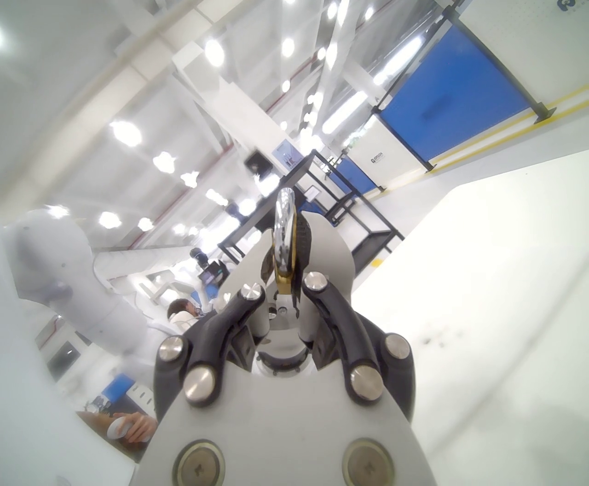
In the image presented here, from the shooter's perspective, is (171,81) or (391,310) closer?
(391,310)

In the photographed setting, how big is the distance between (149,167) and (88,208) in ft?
3.31

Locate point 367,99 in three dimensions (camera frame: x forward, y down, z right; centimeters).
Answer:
(426.8, -258.5, 144.5)

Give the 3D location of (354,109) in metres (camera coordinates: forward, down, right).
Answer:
(4.586, -2.553, 1.277)

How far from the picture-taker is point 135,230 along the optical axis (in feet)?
13.65

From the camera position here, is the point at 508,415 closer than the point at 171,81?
Yes

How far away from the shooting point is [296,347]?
0.681 feet

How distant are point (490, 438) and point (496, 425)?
0.01 meters

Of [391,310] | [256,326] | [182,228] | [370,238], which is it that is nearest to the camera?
[256,326]

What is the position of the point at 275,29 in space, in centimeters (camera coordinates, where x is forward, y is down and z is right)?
(282.9, -268.7, -23.7)

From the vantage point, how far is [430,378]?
26.6 centimetres

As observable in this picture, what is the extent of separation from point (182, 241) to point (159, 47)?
4.15 m

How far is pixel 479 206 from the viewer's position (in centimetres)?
46.0

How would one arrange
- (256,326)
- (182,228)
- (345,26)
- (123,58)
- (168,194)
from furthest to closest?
1. (182,228)
2. (168,194)
3. (345,26)
4. (123,58)
5. (256,326)

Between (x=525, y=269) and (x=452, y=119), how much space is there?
2.80m

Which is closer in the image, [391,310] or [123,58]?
[391,310]

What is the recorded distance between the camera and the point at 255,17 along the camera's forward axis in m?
2.50

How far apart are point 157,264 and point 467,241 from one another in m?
5.46

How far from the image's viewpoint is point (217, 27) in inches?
82.67

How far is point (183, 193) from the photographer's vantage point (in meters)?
4.40

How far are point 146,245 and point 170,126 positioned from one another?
277.4 centimetres

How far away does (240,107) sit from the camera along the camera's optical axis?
2501mm

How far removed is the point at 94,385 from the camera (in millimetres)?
3077
